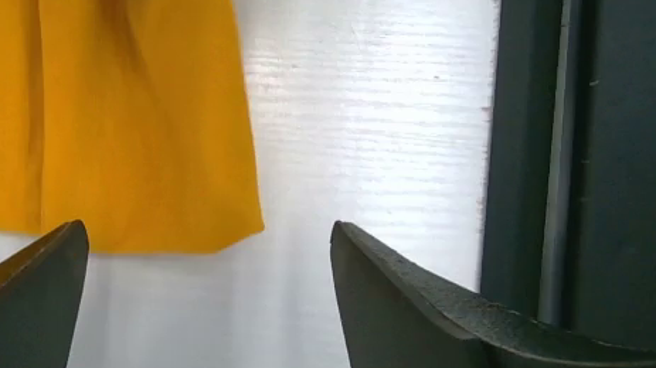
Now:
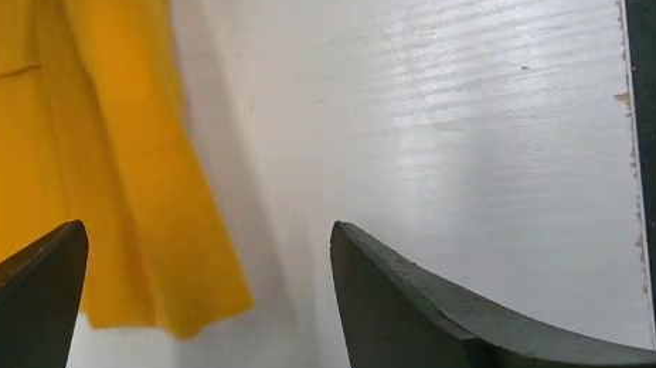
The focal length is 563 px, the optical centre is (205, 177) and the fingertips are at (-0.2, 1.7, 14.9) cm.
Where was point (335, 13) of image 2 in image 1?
[318, 2]
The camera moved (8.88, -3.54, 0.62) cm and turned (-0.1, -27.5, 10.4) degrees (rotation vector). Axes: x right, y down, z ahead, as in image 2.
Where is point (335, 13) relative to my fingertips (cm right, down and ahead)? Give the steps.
Same point in image 1: (318, 2)
Lens distortion: small
Corrected for the turn = (318, 2) rotated by (0.1, 27.5, -10.4) degrees = (609, -91)
Parallax in x = 609 - 335 = 274 px
Pixels from centre = 609 - 205 = 404 px
Depth = (focal length * move right - pixels from centre * move ahead) / parallax = (563 * 8.88 - 404 * 0.62) / 274 = (4999.44 - 250.48) / 274 = 4748.96 / 274 = 17.3 cm
Right of the camera = (x - centre x) * depth / focal length = (335 - 205) * 17.3 / 563 = 4.0 cm
Down from the camera = (y - centre y) * depth / focal length = (13 - 177) * 17.3 / 563 = -5.0 cm
From the fingertips = (right, down, depth) - fingertips = (4.0, -5.0, 17.3) - (-0.2, 1.7, 14.9) = (4.2, -6.7, 2.4) cm
Between the fingers? no
